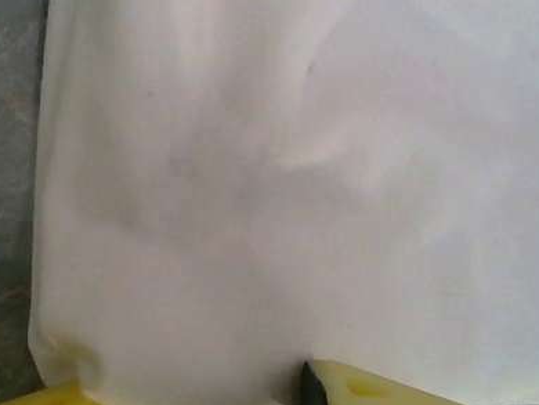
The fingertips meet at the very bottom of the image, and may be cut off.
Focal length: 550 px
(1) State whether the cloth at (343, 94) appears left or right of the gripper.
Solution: Right.
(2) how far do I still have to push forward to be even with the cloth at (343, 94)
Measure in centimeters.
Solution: 4.3 cm.
